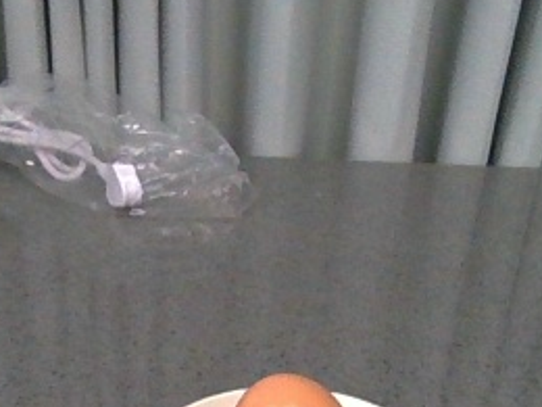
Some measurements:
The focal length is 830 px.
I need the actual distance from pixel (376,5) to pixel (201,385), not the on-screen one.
41.1 centimeters or so.
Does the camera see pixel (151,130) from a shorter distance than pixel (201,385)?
No
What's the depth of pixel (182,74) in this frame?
70.9 centimeters from the camera.
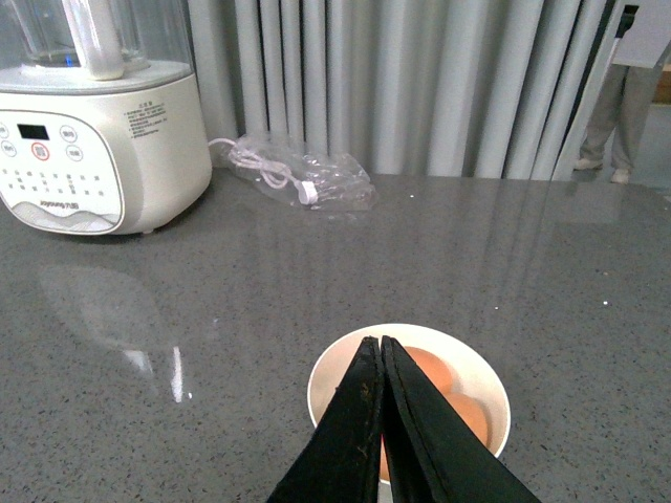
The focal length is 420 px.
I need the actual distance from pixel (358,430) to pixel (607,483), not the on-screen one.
26.1 centimeters or so.
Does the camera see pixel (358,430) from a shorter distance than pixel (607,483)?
Yes
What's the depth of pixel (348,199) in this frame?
56.8 centimeters from the camera.
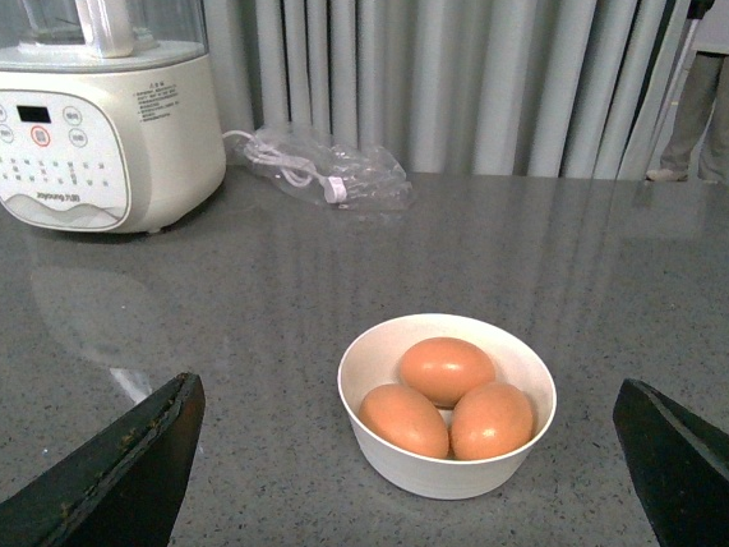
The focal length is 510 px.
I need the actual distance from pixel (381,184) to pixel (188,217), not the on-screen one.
22.7 centimeters or so.
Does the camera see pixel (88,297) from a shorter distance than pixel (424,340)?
No
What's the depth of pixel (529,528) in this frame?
24.9 centimeters from the camera.
